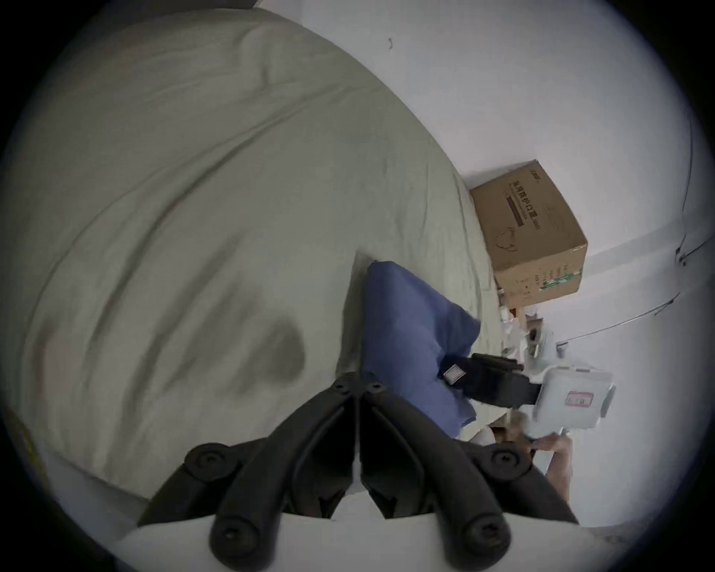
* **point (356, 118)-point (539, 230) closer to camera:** point (356, 118)
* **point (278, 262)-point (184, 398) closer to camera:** point (184, 398)
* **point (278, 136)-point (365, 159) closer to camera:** point (278, 136)
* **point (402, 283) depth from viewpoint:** 7.1 inches
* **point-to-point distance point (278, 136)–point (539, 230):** 42.1 inches
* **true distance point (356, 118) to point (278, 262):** 12.5 inches
